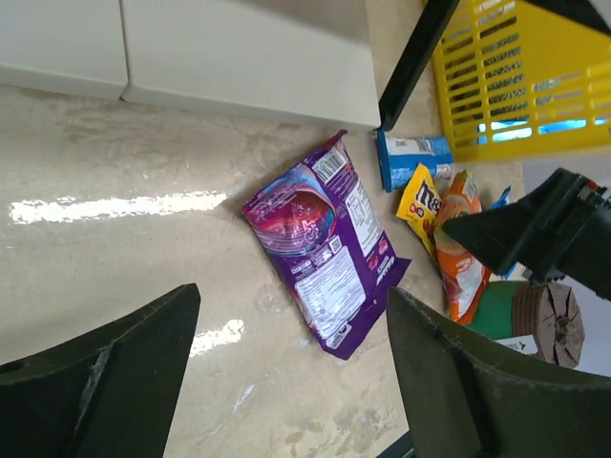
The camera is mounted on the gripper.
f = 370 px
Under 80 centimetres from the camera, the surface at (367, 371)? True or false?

True

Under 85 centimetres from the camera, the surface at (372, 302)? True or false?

True

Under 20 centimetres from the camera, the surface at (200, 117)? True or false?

False

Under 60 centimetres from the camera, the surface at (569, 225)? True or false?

True

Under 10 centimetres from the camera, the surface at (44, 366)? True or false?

True

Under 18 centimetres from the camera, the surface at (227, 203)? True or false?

False

